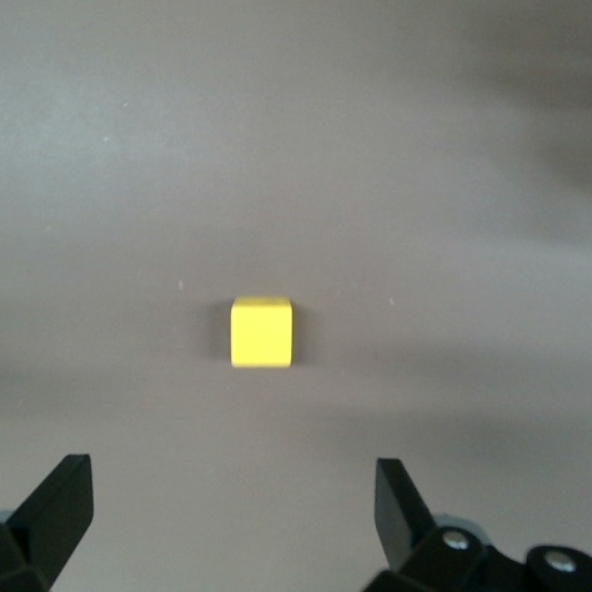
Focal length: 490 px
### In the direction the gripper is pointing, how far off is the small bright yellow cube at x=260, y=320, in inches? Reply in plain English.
It's 9.3 in.

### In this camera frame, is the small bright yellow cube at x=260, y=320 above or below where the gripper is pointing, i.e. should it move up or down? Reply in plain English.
In the picture, up.

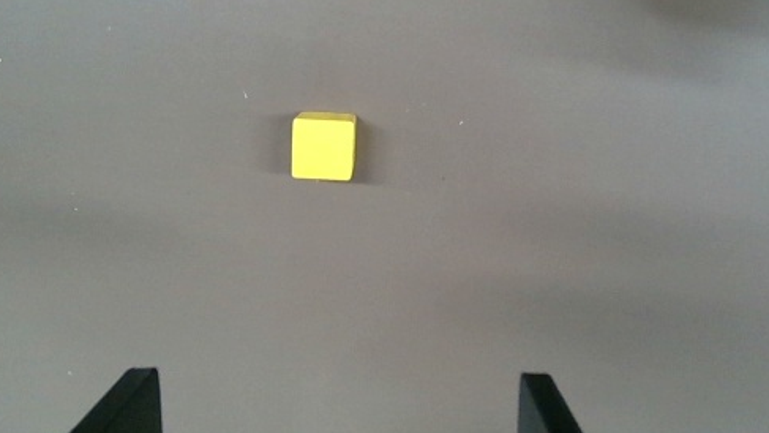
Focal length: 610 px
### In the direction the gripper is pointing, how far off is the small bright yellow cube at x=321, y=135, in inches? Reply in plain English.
It's 13.6 in.

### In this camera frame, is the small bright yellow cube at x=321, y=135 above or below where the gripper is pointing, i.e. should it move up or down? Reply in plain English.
In the picture, up.

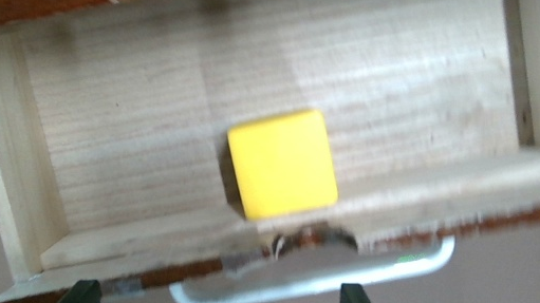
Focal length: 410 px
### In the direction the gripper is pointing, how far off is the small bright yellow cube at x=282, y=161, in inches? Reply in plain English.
It's 2.0 in.

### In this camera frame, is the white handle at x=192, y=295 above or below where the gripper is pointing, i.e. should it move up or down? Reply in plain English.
In the picture, down.

